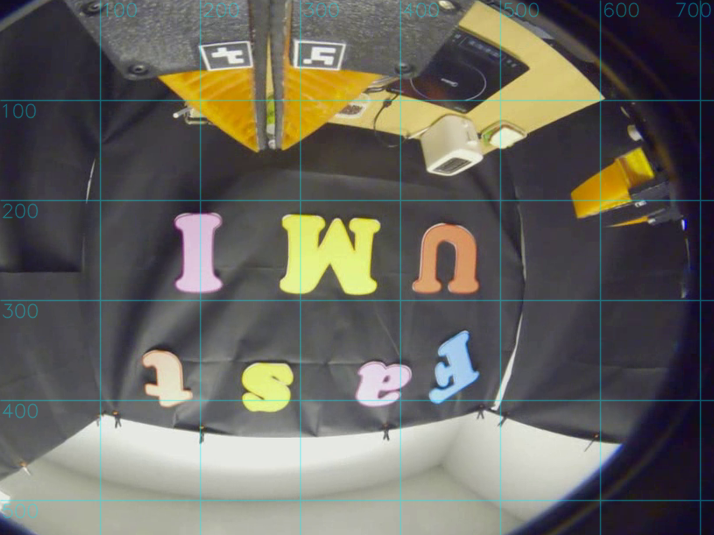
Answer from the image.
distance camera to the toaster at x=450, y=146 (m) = 0.773
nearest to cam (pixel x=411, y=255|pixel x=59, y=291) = pixel x=59, y=291
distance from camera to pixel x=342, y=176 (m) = 0.972
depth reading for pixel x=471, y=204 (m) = 1.113
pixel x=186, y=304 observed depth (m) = 0.824
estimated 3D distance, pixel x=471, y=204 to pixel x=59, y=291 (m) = 1.601
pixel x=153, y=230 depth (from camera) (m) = 0.765
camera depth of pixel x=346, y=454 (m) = 1.165
